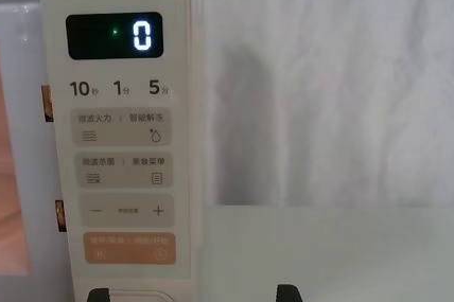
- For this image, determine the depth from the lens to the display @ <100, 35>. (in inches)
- about 9.0 inches
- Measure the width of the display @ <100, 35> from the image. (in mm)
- about 23 millimetres
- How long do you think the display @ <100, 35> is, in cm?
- about 5.3 centimetres
